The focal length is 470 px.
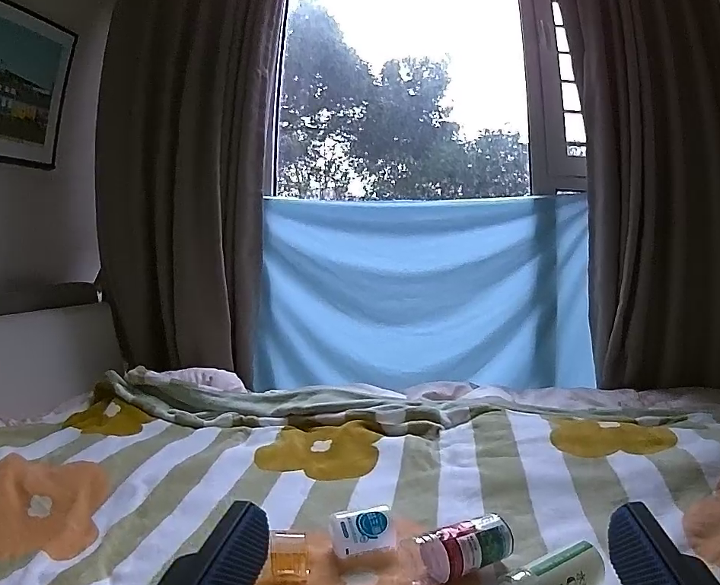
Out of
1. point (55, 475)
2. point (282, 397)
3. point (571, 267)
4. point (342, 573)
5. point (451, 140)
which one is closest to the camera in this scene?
point (342, 573)

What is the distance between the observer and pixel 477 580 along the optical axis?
17.30 inches

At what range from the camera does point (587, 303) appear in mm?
1324

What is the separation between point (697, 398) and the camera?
3.153ft

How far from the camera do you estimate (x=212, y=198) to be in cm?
132.0

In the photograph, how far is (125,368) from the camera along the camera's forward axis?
55.26 inches

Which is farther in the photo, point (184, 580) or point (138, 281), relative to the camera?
point (138, 281)

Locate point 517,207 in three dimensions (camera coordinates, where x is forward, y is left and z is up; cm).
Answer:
(139.5, -47.9, 27.8)

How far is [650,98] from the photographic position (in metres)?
1.087

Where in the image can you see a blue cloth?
(424, 292)

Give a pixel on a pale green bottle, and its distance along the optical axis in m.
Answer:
(553, 581), 0.352 m

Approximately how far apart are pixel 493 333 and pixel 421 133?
69.3 centimetres

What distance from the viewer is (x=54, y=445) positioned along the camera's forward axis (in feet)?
2.499

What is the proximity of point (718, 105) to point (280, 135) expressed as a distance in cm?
141.6

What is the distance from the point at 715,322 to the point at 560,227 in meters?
0.563

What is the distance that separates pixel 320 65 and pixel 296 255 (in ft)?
2.262

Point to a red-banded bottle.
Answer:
(462, 547)

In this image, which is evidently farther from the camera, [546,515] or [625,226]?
[625,226]

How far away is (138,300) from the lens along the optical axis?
1.407 m

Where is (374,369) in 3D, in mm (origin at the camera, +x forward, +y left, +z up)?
(1451, -45, -239)
